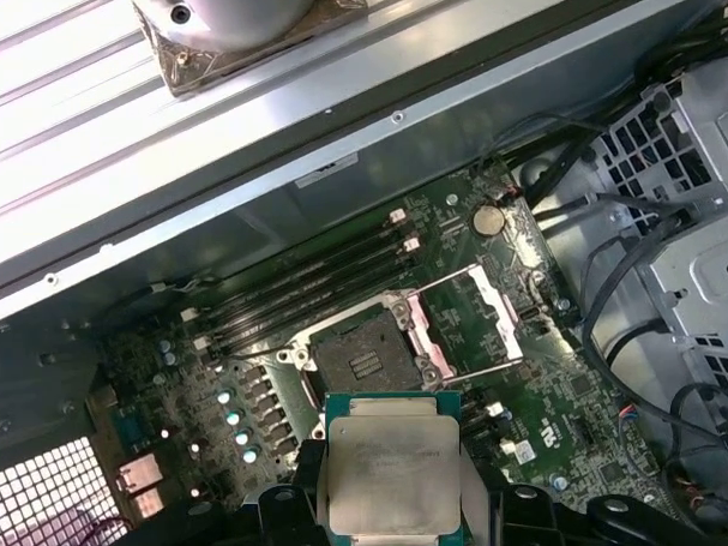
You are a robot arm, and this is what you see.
Question: distance the spot at pixel <410, 148> and the cpu cover @ <470, 319>
Report lengths in cm. Digits only.
Answer: 13.0

Question: Guess how far the spot at pixel <269, 445> is from the lens. Report lengths in cm. Digits only.
Answer: 30.8

Question: What's the depth of the cpu cover @ <470, 319> in this frame? Report lengths in cm. Digits only.
Answer: 31.3

Question: Let me know the depth of the spot at pixel <428, 538>. Report lengths in cm. Digits only.
Answer: 15.3

Question: Please identify which of the spot at pixel <104, 533> and the spot at pixel <324, 96> is nearest the camera.
Answer: spot at pixel <104, 533>

